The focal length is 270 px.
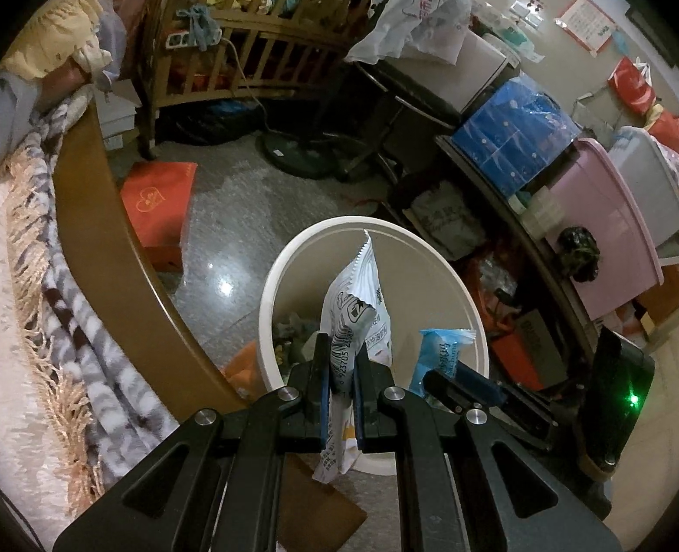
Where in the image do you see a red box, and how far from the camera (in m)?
(158, 204), 0.547 m

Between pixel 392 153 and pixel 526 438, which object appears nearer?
pixel 526 438

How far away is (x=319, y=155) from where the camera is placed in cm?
106.1

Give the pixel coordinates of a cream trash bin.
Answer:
[299,251]

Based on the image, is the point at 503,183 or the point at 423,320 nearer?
the point at 423,320

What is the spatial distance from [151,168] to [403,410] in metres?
0.83

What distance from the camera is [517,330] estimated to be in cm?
80.1

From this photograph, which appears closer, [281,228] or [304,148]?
[281,228]

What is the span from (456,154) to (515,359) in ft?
2.46

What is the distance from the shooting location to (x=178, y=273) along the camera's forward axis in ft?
2.01

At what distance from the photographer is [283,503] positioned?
123mm

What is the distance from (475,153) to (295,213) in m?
0.63

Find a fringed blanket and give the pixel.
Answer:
(60, 308)

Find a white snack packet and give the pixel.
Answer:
(358,317)

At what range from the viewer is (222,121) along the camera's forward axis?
0.80 metres

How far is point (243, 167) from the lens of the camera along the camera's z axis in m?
0.89

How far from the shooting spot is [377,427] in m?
0.07

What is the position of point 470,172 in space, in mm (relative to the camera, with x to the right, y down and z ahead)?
(400, -319, 707)

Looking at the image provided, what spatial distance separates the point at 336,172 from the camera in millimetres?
1079

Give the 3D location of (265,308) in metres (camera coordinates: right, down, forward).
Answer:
(-0.055, 0.024, 0.193)

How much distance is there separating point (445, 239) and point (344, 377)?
2.856 feet
